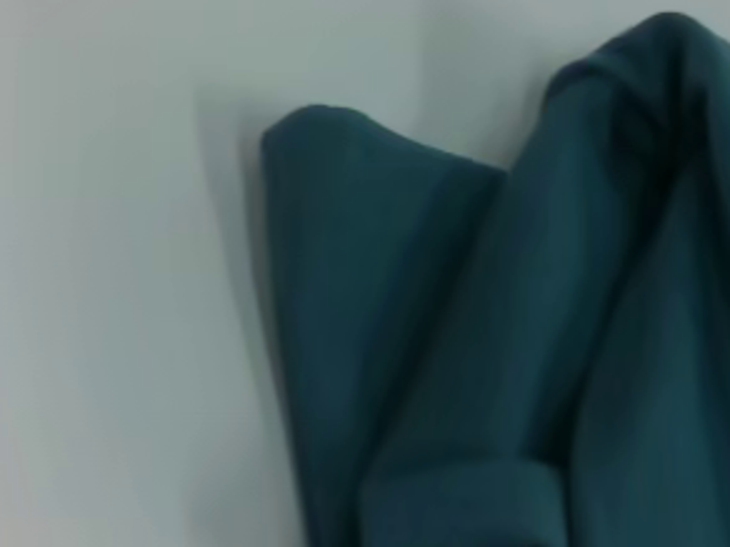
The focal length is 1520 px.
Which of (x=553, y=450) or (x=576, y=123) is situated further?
(x=576, y=123)

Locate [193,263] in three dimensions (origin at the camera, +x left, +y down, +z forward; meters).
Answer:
(0.030, -0.002, 0.267)

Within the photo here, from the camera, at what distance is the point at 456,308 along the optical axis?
282 millimetres

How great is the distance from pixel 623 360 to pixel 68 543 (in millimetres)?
110

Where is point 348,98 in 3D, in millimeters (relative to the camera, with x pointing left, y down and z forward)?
(3, -36, 311)

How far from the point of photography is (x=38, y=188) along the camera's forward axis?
256 millimetres

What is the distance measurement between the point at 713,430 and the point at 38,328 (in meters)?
0.120

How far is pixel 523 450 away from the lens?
26.4cm

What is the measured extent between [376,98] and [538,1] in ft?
0.225

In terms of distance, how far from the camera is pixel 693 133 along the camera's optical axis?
1.042ft

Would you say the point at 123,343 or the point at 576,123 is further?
the point at 576,123

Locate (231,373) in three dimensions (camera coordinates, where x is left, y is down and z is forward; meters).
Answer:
(0.023, 0.017, 0.259)

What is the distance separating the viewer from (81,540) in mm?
227

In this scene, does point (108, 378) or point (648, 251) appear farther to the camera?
point (648, 251)

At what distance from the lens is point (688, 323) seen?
0.286 m

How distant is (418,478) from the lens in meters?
0.246

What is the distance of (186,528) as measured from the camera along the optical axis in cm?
23.9

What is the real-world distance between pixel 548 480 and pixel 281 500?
44 millimetres

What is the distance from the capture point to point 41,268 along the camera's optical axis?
0.248 meters

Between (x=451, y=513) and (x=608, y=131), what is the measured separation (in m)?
0.115

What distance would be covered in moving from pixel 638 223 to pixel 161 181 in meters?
0.100
